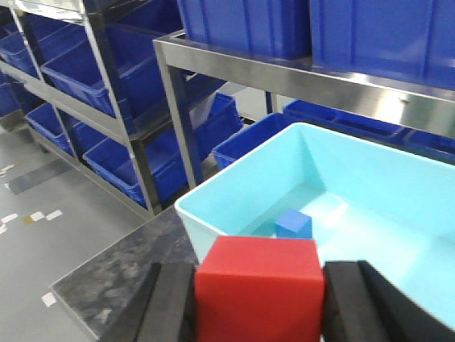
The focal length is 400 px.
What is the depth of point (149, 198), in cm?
145.3
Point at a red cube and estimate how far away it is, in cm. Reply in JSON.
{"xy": [258, 302], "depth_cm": 10.5}
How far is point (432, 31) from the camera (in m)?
0.609
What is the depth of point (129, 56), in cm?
146.1
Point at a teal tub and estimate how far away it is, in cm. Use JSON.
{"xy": [242, 198], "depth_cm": 50.9}
